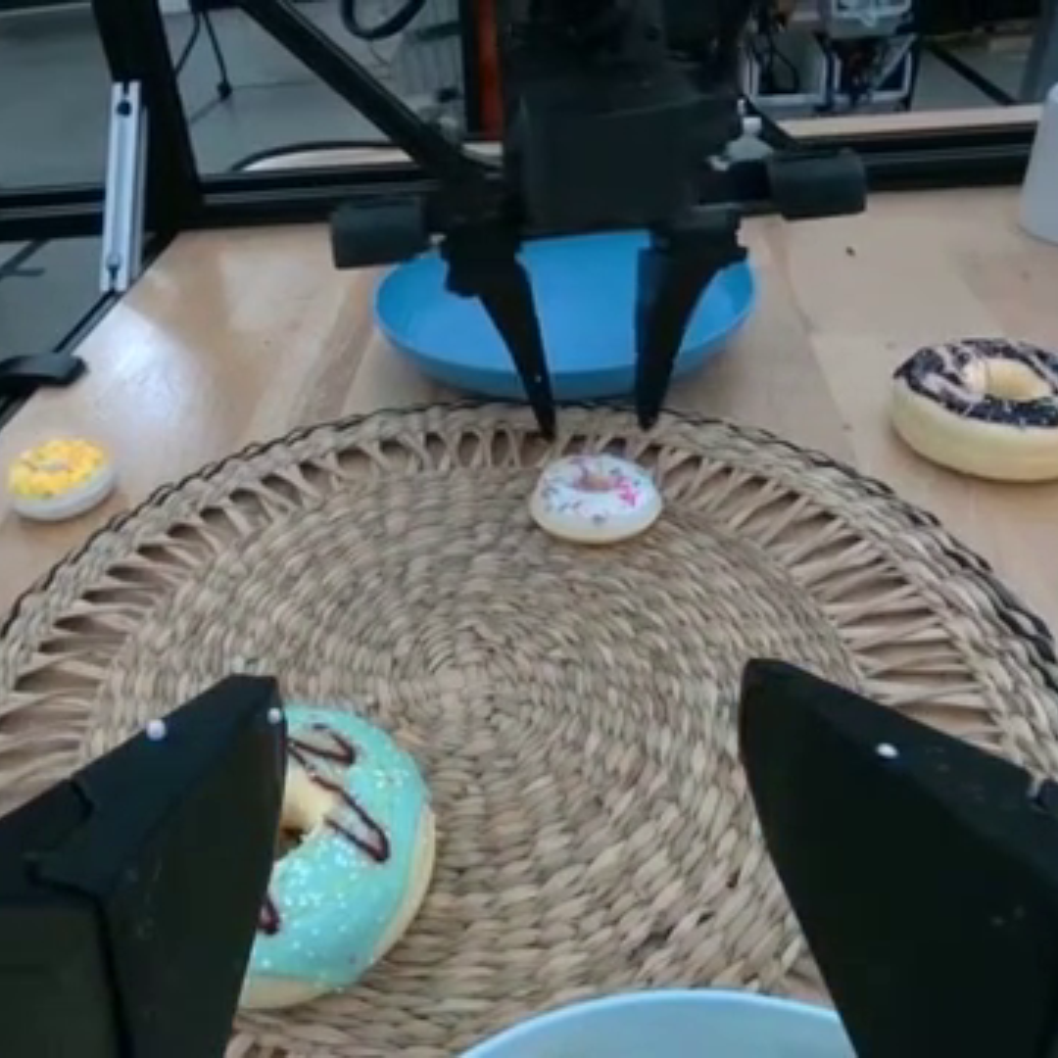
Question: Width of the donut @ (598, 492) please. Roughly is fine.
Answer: roughly 49 millimeters

